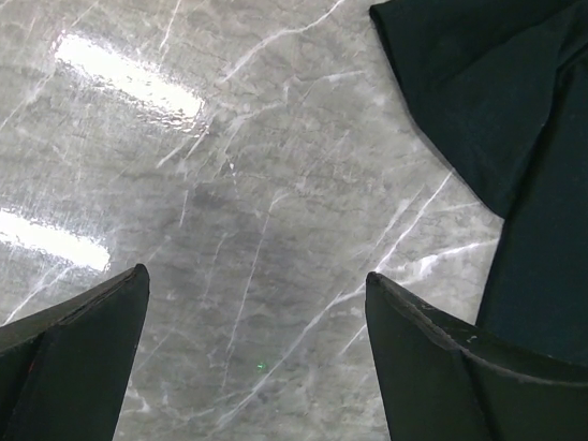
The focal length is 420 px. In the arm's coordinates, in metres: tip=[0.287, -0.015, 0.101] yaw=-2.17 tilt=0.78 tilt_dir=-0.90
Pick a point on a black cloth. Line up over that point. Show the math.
Black cloth: at (503, 58)
Spot straight below the gripper: (217, 239)
Offset right in the image ~ 0.177 m
Offset up in the image ~ 0.109 m
Image right, in the arm's axes = (cos(yaw), sin(yaw)) = (cos(-2.17), sin(-2.17)) = (-0.564, -0.826)
Image up, in the arm's axes = (-sin(yaw), cos(yaw)) = (0.826, -0.564)
Move = offset right * image right + offset up * image up = 0.177 * (-0.564, -0.826) + 0.109 * (0.826, -0.564) = (-0.010, -0.208) m
Goal = tip + move = (0.287, -0.015) + (-0.010, -0.208) = (0.277, -0.223) m
Length of the move = sqrt((-0.010)**2 + (-0.208)**2) = 0.208 m
Lined up already (within 0.02 m)? 0.208 >= 0.02, so no
